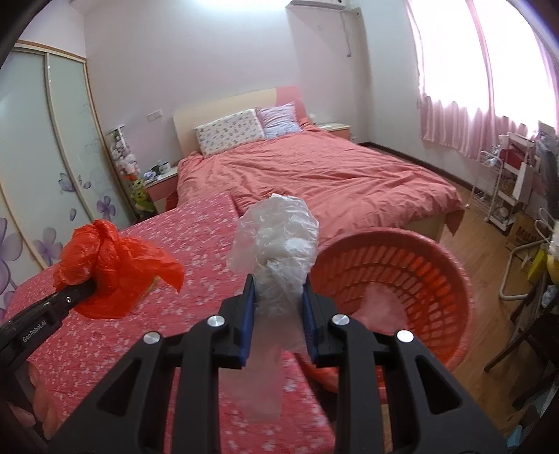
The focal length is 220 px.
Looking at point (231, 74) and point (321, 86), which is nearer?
point (231, 74)

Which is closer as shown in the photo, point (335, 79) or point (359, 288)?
point (359, 288)

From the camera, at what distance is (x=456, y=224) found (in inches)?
36.62

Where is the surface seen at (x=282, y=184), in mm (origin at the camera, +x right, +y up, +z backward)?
(22, 238, -1149)

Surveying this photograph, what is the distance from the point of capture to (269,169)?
1.400 meters

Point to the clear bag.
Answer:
(280, 251)

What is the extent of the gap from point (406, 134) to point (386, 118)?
0.383 meters

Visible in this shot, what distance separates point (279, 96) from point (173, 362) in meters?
2.607

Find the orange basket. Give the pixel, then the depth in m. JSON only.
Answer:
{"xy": [420, 279], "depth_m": 0.324}

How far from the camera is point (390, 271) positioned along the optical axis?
37.2 cm

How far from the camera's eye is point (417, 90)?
169.8cm

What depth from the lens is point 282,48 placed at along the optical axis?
74.28 inches

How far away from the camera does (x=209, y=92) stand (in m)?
1.934

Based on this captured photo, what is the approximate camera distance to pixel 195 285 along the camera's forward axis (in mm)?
304

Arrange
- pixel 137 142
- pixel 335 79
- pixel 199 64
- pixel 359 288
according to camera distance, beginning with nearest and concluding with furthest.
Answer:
1. pixel 359 288
2. pixel 199 64
3. pixel 137 142
4. pixel 335 79

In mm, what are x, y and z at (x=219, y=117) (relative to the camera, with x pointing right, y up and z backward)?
(-632, 1202, -2031)

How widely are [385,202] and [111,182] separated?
2535 millimetres

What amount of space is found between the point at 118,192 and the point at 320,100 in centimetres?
272.6

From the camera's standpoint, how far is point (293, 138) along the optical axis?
1.953 metres
